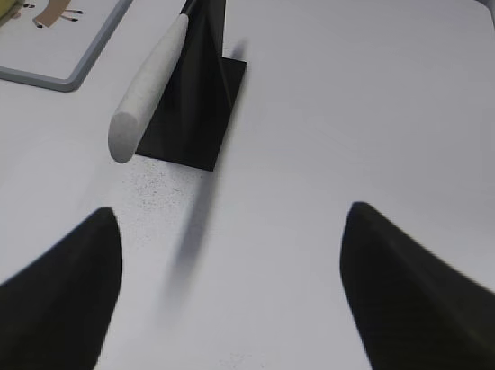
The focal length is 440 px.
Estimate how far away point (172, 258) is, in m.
0.357
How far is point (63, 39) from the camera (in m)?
0.494
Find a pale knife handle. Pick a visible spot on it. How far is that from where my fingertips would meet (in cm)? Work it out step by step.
Where the fingertips would meet: pixel (235, 241), depth ≈ 12.1 cm
Pale knife handle: pixel (132, 116), depth ≈ 25.1 cm
Ahead = object depth - fingertip depth = 25.1 - 12.1 = 13.0 cm
Right of the fingertips ≈ -5.9 cm
Down from the fingertips ≈ -4.4 cm
Distance = sqrt(ahead^2 + right^2 + down^2) = sqrt(13.0^2 + (-5.9)^2 + (-4.4)^2) = 14.9 cm
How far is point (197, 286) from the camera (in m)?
0.345
